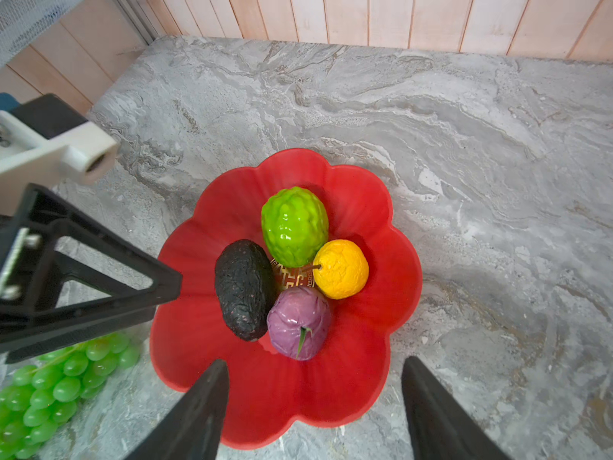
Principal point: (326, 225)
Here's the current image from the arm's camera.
### What would the camera-frame (x right, y down, z forward) coordinates of the bumpy lime-green ball be, in centimetres, if you shifted the origin to the gripper's fingertips?
-1.5, -4.9, 13.7

### Estimate the camera-relative 3D coordinates of the dark oval avocado. Units: centimetres. Axes: x right, y down, z forward.
-6.1, 5.3, 23.2

